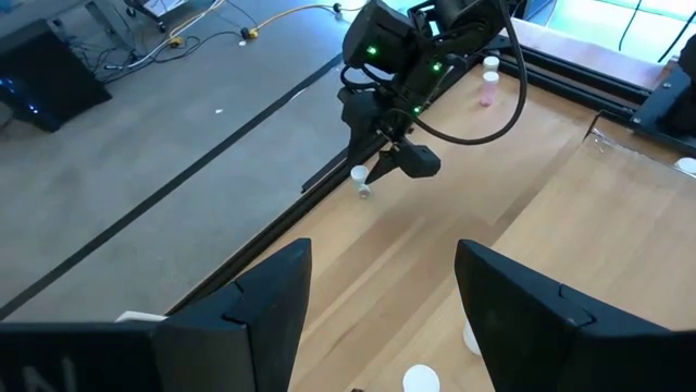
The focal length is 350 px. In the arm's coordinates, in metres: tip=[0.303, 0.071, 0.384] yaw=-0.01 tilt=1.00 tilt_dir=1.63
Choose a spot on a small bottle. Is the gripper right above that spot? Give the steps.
Small bottle: pixel (361, 178)
Spot straight below the gripper: below the picture
Offset right in the picture ≈ -0.029 m
Offset up in the picture ≈ 0.309 m
Picture right, in the arm's axes = (cos(yaw), sin(yaw)) = (cos(-0.01), sin(-0.01)) = (1.000, -0.010)
Picture up, in the arm's axes = (-sin(yaw), cos(yaw)) = (0.010, 1.000)
Move = offset right × picture right + offset up × picture up = -0.029 × (1.000, -0.010) + 0.309 × (0.010, 1.000) = (-0.026, 0.309) m
New position = tip + move = (0.303, 0.071) + (-0.026, 0.309) = (0.277, 0.380) m
Length of the move = √((-0.026)² + 0.309²) = 0.310 m
Lined up (within 0.02 m)? 0.310 ≥ 0.02, so no
